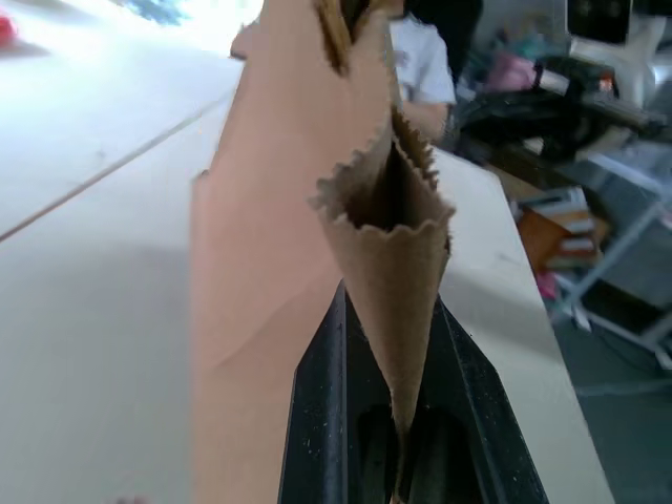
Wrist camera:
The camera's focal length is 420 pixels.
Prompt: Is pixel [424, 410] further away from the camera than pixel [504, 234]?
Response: no

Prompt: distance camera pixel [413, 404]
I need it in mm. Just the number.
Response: 61

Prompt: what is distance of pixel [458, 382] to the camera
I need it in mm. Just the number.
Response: 63

